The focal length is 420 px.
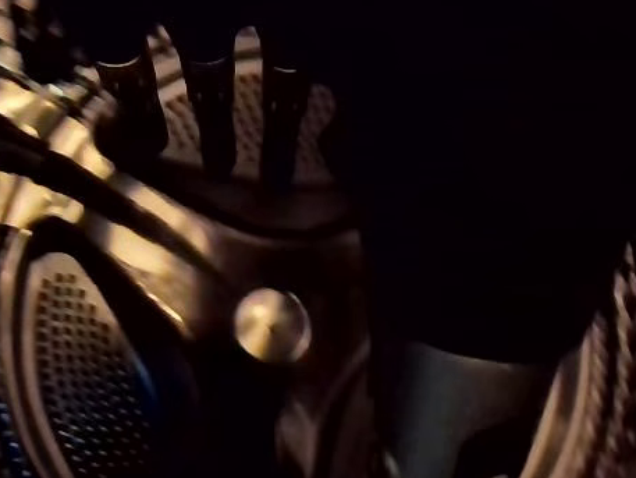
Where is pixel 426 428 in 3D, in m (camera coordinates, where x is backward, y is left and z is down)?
(-0.104, -0.026, 0.045)

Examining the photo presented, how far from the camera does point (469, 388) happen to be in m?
0.09

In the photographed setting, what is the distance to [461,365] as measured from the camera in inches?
3.61

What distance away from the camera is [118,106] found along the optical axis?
6.50 inches

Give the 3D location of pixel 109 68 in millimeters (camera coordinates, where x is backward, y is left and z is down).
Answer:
(-119, 62, -50)

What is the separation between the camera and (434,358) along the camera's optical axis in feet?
0.30

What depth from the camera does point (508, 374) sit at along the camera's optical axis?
9.1 cm

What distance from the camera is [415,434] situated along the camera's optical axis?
0.11 metres

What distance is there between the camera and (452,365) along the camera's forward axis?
9.2 centimetres

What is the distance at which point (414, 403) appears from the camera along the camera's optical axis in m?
0.10
